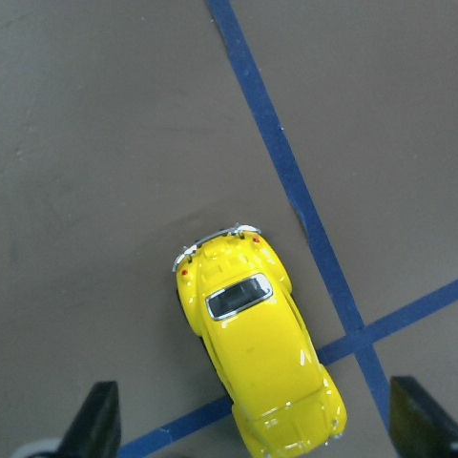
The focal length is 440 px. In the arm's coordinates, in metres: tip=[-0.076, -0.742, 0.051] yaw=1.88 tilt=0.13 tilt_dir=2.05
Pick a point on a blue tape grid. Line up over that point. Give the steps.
Blue tape grid: at (360, 339)
Going straight down, the gripper lands at: (246, 378)
Offset right in the image ≈ 0.061 m
Offset up in the image ≈ -0.001 m
Image right, in the arm's axes = (cos(yaw), sin(yaw)) = (cos(1.88), sin(1.88)) = (-0.304, 0.953)
Image up, in the arm's axes = (-sin(yaw), cos(yaw)) = (-0.953, -0.304)
Move = offset right * image right + offset up * image up = 0.061 * (-0.304, 0.953) + (-0.001) * (-0.953, -0.304) = (-0.018, 0.058) m
New position = tip + move = (-0.076, -0.742) + (-0.018, 0.058) = (-0.094, -0.684) m
Length of the move = sqrt((-0.018)^2 + 0.058^2) = 0.061 m
Already lined up (within 0.02 m)? 0.061 >= 0.02, so no
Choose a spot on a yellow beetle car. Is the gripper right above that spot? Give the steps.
Yellow beetle car: at (232, 279)
Going straight down, the gripper lands at: (246, 378)
Offset right in the image ≈ -0.004 m
Offset up in the image ≈ 0.037 m
Image right, in the arm's axes = (cos(yaw), sin(yaw)) = (cos(1.88), sin(1.88)) = (-0.304, 0.953)
Image up, in the arm's axes = (-sin(yaw), cos(yaw)) = (-0.953, -0.304)
Move = offset right * image right + offset up * image up = -0.004 * (-0.304, 0.953) + 0.037 * (-0.953, -0.304) = (-0.034, -0.015) m
New position = tip + move = (-0.076, -0.742) + (-0.034, -0.015) = (-0.110, -0.757) m
Length of the move = sqrt((-0.034)^2 + (-0.015)^2) = 0.037 m
Lined up (within 0.02 m)? 0.037 >= 0.02, so no
